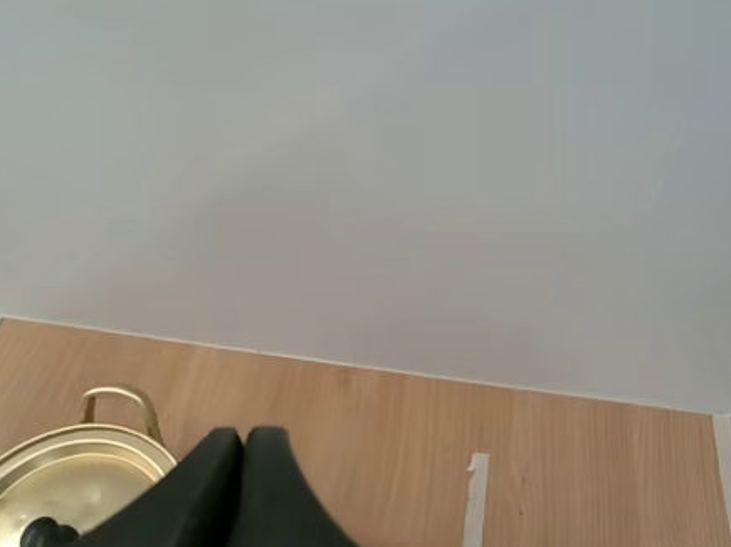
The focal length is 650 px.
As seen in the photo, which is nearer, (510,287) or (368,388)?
(510,287)

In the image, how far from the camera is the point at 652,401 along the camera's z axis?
484 millimetres

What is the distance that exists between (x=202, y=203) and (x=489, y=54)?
205 millimetres

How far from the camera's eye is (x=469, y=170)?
0.354 metres

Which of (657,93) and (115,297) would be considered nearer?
(657,93)

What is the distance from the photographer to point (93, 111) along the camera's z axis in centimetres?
37.1

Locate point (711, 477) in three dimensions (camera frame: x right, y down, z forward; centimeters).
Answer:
(23.2, 13.8, 45.0)

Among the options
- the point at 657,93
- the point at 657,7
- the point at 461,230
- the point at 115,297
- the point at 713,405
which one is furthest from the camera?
the point at 115,297

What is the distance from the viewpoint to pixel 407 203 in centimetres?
38.1

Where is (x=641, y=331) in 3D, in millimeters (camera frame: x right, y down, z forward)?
(176, 37, 429)

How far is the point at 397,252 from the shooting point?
41.5cm

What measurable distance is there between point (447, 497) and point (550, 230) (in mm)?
201

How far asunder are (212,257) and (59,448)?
6.44 inches

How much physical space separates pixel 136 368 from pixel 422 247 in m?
0.283

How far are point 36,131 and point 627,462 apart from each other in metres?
0.450

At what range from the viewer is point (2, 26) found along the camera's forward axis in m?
0.335

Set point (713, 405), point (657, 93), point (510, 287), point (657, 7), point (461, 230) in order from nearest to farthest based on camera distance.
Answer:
point (657, 7) → point (657, 93) → point (461, 230) → point (510, 287) → point (713, 405)

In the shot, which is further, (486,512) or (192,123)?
(486,512)

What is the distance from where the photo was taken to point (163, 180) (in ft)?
1.326

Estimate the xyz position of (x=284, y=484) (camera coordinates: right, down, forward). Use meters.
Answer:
(-0.012, 0.030, 0.092)

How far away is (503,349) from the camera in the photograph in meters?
0.473

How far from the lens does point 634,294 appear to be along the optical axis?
404 mm

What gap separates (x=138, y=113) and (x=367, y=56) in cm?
14.2
